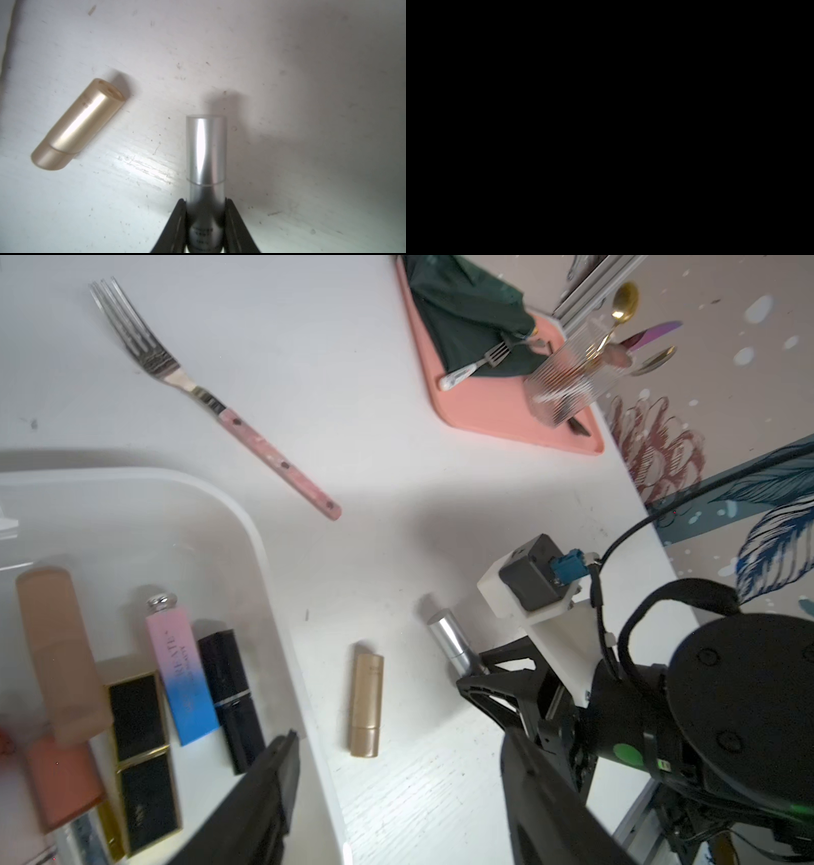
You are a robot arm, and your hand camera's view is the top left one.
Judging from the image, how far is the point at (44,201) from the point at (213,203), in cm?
13.1
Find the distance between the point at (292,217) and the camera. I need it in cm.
10.6
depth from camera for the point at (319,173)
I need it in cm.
10.3
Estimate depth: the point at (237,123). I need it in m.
0.101
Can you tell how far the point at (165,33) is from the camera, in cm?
9.5
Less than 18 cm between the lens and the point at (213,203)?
yes
